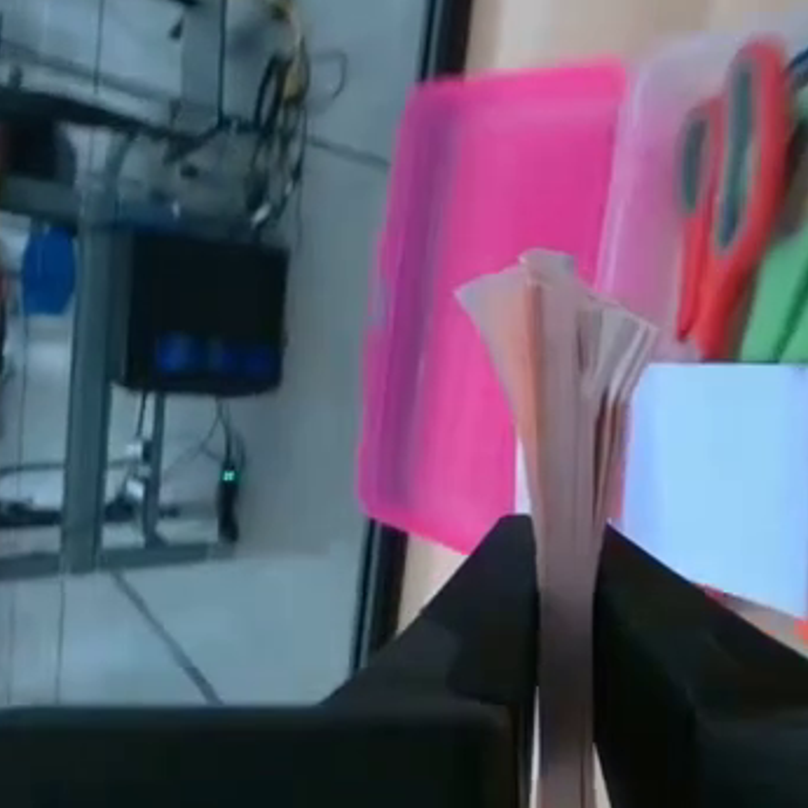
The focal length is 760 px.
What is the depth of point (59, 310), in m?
2.31
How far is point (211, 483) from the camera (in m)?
2.69
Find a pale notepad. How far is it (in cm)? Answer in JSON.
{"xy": [722, 507], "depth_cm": 24.8}
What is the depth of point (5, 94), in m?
2.29
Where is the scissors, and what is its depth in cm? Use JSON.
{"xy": [738, 129], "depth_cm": 24.5}
